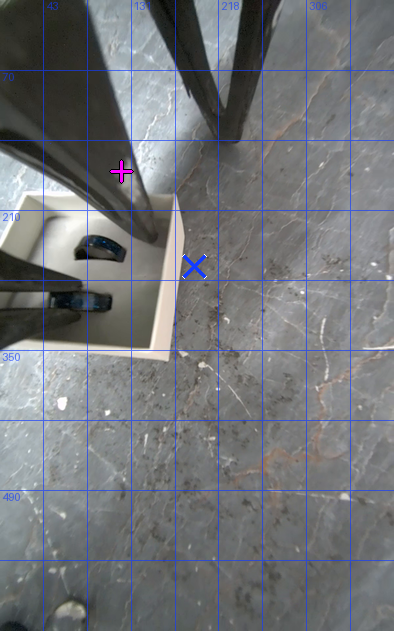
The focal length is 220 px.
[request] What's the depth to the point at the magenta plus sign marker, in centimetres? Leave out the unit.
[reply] 6.5
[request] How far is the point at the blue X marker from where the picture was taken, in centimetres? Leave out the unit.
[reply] 12.6
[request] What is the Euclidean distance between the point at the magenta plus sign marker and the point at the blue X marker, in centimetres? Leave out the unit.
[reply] 6.7
